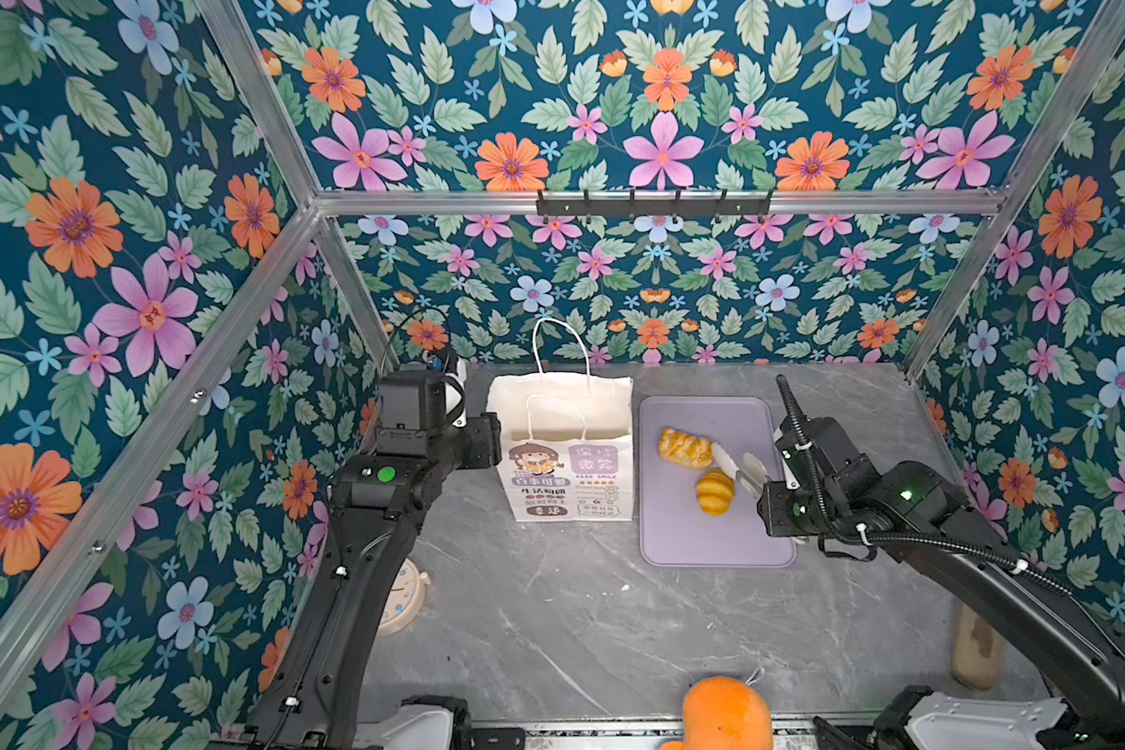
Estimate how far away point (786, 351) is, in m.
1.240
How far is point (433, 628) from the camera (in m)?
0.882
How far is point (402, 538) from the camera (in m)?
0.496
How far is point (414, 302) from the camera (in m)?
1.140
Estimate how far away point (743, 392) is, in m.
1.184
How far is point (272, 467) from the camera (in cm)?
89.1
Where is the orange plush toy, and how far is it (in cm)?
(728, 725), 69.9 cm
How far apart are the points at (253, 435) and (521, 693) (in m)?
0.569
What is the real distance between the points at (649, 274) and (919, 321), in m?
0.595
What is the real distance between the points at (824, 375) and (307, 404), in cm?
104.9
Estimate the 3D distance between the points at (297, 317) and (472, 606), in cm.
58.2
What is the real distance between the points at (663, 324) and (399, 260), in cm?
54.3
